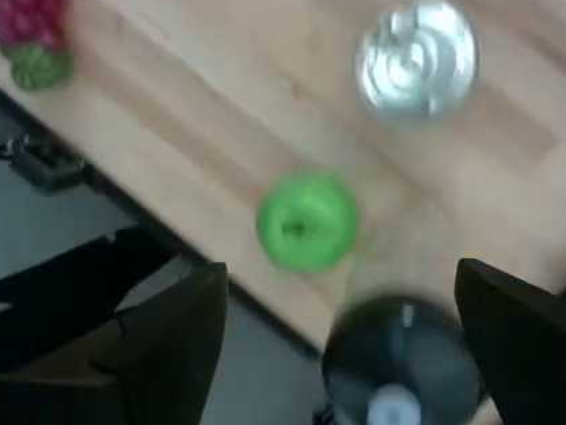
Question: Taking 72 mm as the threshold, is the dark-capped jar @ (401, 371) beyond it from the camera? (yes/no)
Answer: yes

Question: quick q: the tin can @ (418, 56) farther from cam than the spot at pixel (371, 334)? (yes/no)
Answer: yes

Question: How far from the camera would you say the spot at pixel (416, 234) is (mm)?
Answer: 366 mm

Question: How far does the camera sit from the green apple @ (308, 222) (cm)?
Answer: 31.9 cm

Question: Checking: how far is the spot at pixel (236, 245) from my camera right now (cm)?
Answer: 42.4 cm

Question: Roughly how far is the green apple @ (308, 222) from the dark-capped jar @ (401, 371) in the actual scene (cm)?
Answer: 15.9 cm

